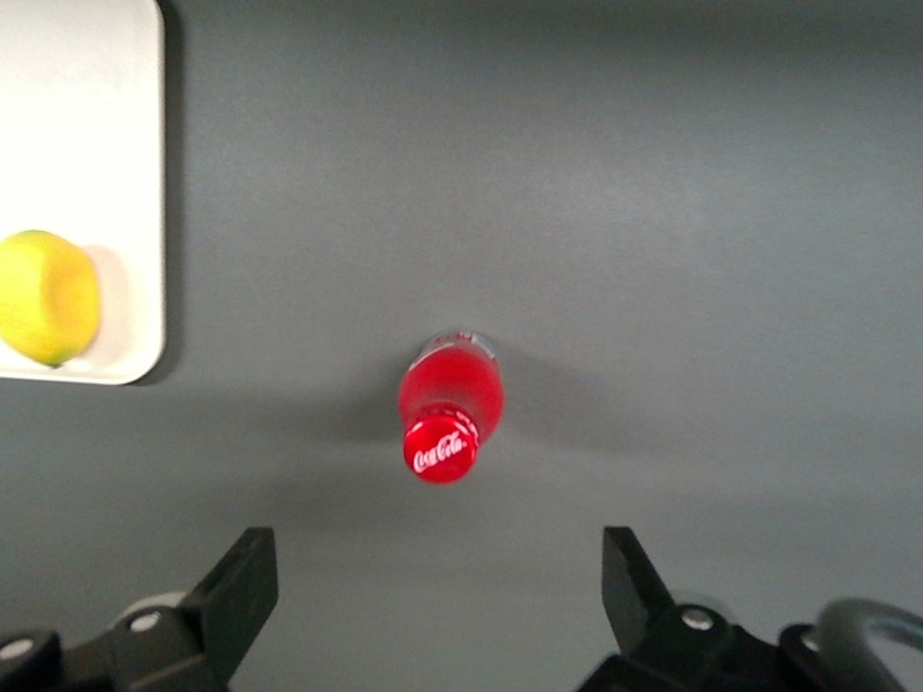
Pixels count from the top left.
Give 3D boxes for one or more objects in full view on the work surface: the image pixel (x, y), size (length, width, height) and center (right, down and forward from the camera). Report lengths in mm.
- red coca-cola bottle: [408, 387], [44, 41, 175], [-3, 17, 284] mm

